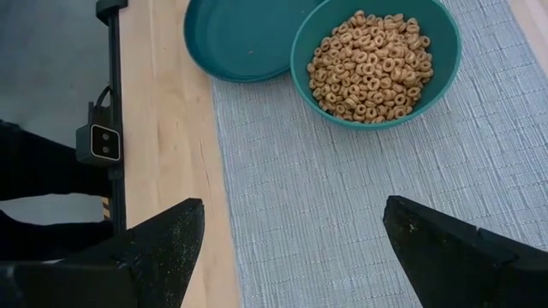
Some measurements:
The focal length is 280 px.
Measured sideways from the fingers, the position of the teal bowl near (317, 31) is 0.04 meters right.
In the pointing direction, the distance still to close between the jaws and the teal bowl is 0.23 meters.
I need to move sideways to line up with the teal plate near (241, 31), and the move is 0.05 meters left.
The fingertips would draw level with the teal plate after a forward move of 0.32 meters.
